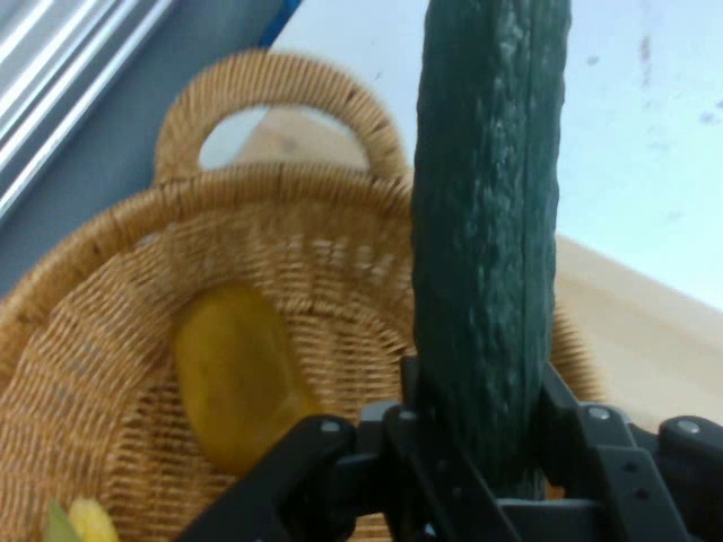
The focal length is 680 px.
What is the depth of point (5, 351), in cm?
28.2
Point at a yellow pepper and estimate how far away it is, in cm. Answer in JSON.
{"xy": [232, 373], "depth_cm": 28.5}
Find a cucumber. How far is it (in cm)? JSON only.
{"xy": [488, 236], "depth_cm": 13.9}
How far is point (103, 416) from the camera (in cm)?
32.0
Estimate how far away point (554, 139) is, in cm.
14.1
